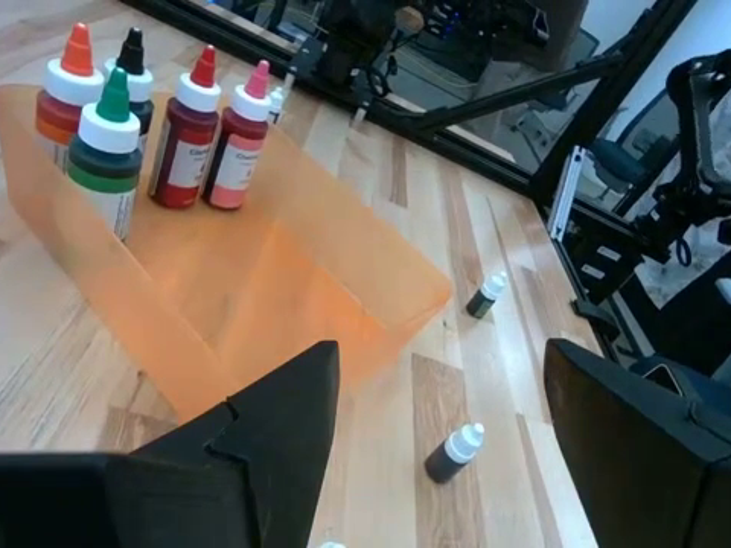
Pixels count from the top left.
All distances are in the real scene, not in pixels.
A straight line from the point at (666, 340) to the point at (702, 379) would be 127 cm long.
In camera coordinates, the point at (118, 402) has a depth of 26 cm.
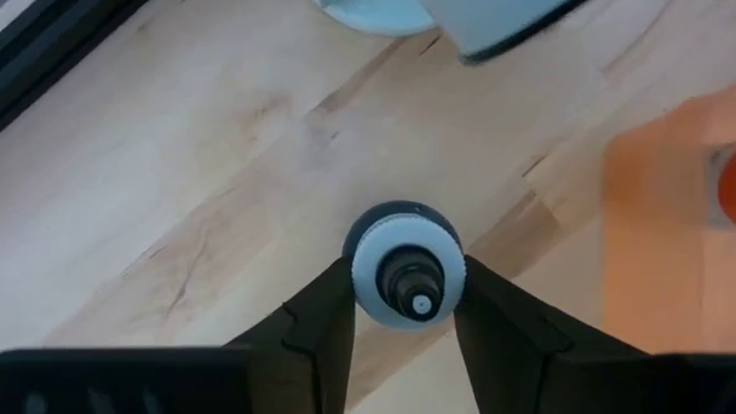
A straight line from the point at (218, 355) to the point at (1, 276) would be 25 cm long.
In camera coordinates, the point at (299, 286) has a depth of 20 cm.
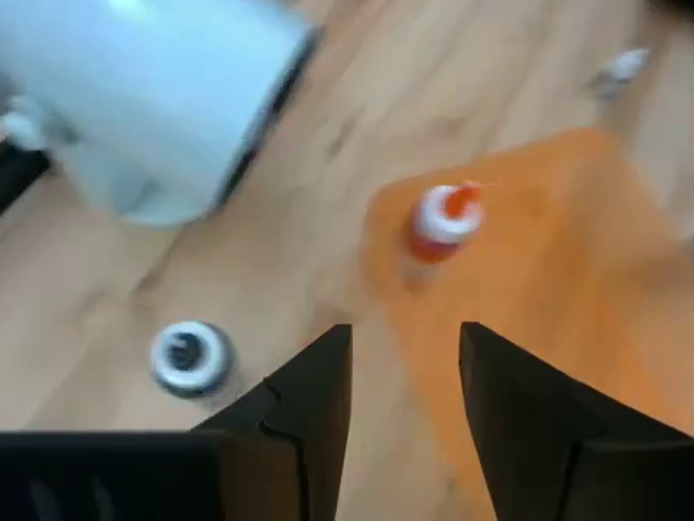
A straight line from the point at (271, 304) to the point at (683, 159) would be 39 cm long.
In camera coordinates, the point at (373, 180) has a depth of 35 cm.
